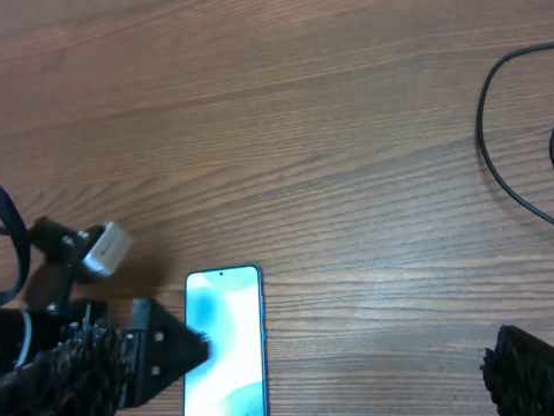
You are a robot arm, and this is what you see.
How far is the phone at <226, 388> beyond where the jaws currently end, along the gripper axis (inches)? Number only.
6.1

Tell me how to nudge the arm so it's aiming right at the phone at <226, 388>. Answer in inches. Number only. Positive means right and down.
(-3.0, 8.1)

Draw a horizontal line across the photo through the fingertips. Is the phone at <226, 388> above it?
no

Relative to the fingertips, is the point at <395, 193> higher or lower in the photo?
higher

